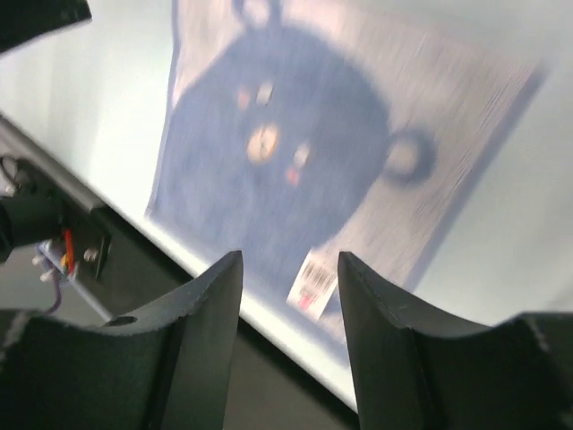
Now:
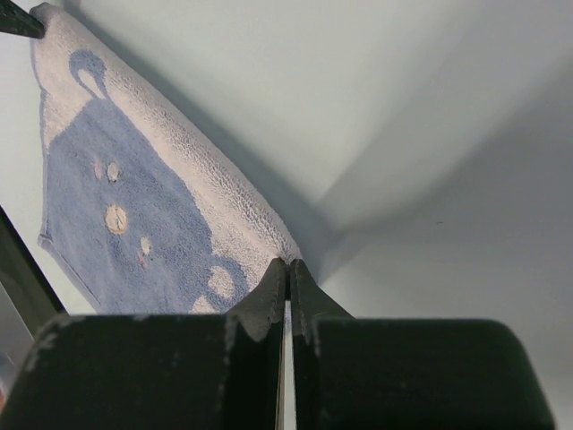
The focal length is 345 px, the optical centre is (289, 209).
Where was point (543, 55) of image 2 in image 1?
out of view
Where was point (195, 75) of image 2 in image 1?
out of view
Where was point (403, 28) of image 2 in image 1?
out of view
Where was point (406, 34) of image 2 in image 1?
out of view
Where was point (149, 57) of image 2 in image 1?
out of view
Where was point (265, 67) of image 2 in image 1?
out of view
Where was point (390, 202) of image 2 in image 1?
out of view
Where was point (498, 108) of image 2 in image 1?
out of view
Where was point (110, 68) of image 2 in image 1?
out of view
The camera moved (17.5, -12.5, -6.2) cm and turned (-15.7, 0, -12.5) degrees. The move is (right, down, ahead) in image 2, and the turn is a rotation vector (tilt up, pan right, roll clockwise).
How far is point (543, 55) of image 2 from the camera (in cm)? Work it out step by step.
In image 1: out of view, so can't triangulate
Depth by eye ≈ 10.9 cm
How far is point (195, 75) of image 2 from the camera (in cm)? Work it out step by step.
In image 1: out of view, so can't triangulate
Depth by eye ≈ 19.6 cm
